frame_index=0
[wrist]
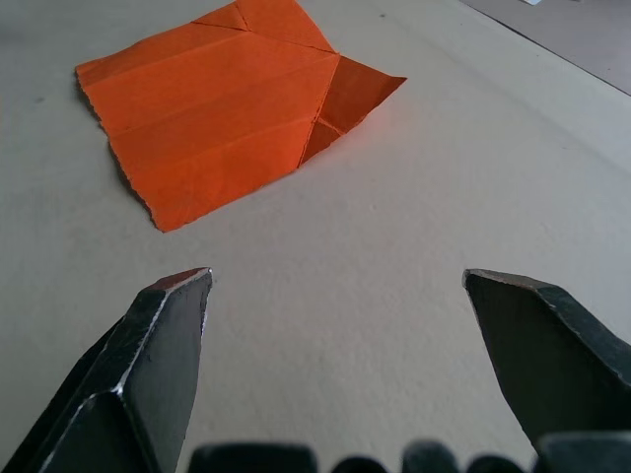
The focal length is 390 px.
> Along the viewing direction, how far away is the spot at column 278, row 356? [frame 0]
14.7 cm.
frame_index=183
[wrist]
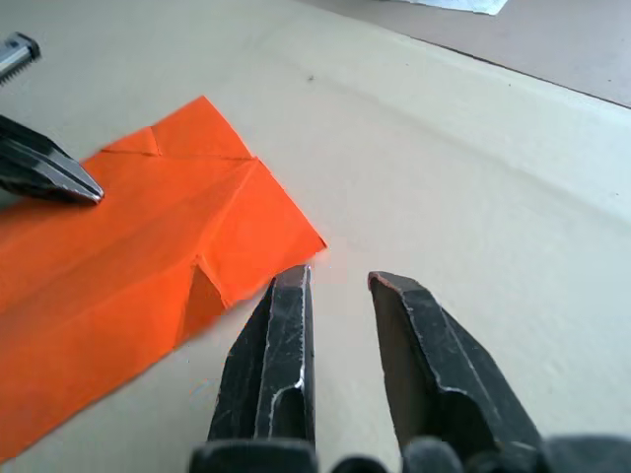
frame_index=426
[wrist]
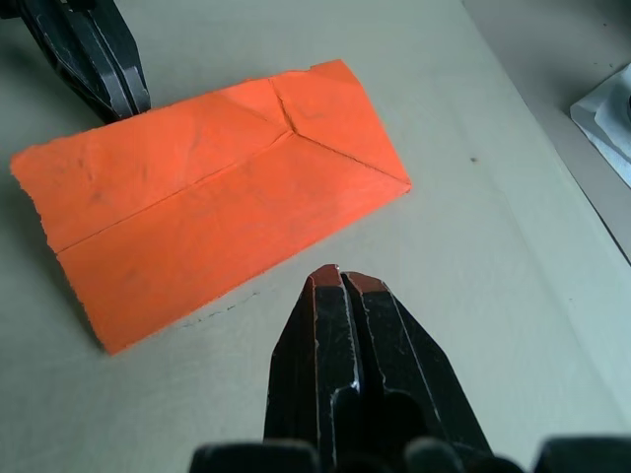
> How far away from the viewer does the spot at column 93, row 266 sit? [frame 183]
17.0 cm.
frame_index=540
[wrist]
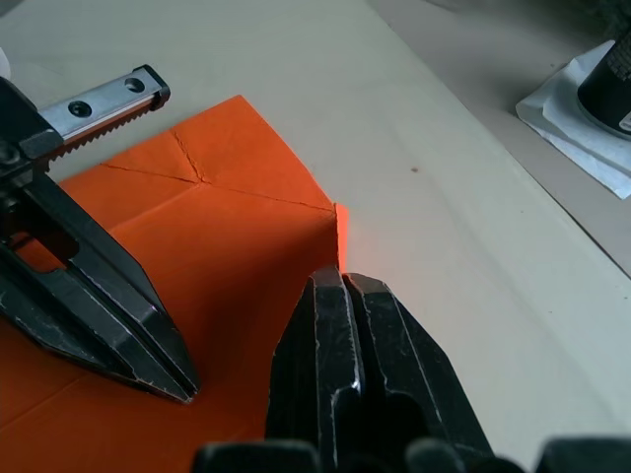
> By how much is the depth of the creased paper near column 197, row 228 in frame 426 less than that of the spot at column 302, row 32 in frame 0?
9.4 cm.
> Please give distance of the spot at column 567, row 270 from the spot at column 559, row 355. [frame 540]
4.2 cm.
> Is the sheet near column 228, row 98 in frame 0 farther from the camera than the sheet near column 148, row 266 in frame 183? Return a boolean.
True
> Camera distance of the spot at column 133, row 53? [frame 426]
15.7 cm.
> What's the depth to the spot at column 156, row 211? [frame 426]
14.8 cm.
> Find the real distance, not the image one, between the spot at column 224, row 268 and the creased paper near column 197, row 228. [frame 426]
1.9 cm.
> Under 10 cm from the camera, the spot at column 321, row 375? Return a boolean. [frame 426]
True
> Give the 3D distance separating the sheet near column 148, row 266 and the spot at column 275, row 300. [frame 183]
10.2 cm.
